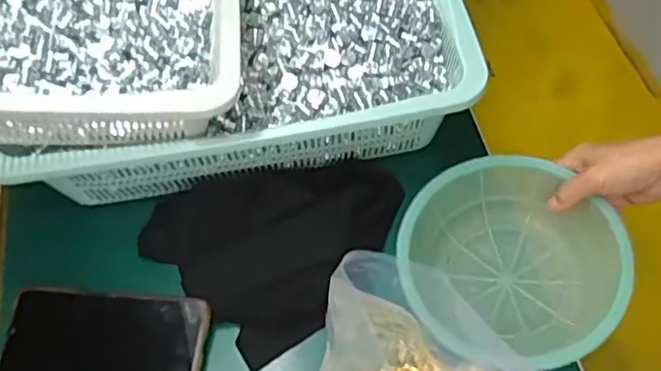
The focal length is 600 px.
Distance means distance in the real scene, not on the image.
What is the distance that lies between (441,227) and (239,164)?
0.664 feet

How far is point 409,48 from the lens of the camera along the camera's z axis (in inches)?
22.37

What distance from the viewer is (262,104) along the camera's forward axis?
0.56 meters

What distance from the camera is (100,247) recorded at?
584 millimetres

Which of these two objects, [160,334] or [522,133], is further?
[522,133]

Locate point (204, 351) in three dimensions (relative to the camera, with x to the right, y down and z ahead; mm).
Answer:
(-103, 138, 515)

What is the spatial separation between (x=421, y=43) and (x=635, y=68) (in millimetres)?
1405

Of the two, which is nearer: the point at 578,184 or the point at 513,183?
the point at 578,184

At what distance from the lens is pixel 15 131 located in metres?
0.50

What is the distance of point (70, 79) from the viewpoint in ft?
1.76

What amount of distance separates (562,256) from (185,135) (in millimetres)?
350

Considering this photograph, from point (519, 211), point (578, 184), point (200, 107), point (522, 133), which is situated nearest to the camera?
point (200, 107)

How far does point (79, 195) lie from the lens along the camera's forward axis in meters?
0.59

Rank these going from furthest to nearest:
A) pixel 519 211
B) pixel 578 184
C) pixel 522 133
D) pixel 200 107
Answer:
pixel 522 133, pixel 519 211, pixel 578 184, pixel 200 107

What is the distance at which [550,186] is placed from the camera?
55.7 cm

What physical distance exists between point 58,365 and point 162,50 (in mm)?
281

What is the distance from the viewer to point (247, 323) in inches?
20.80

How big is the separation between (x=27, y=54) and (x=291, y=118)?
233 millimetres

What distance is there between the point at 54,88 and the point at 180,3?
14.4 cm

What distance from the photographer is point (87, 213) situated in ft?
1.94

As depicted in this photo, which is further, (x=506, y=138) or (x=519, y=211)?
(x=506, y=138)

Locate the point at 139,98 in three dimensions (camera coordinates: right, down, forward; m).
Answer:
(-0.134, -0.062, 0.442)

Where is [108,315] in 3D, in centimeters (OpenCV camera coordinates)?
(-18.7, 11.0, 53.7)
